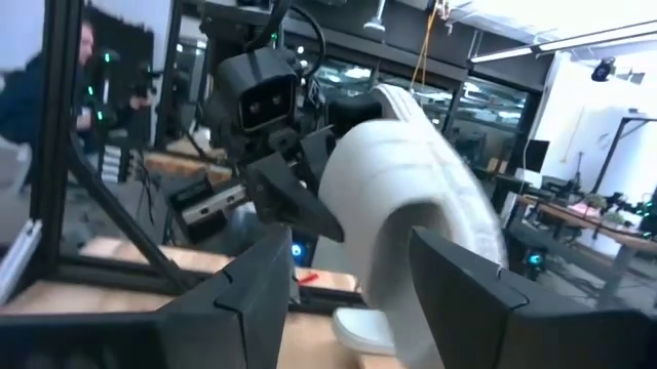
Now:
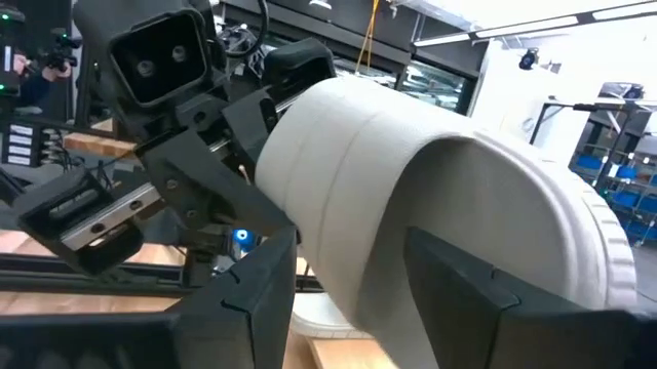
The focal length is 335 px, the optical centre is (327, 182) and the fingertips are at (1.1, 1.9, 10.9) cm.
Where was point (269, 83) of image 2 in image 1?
[331, 123]
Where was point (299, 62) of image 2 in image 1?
[356, 111]
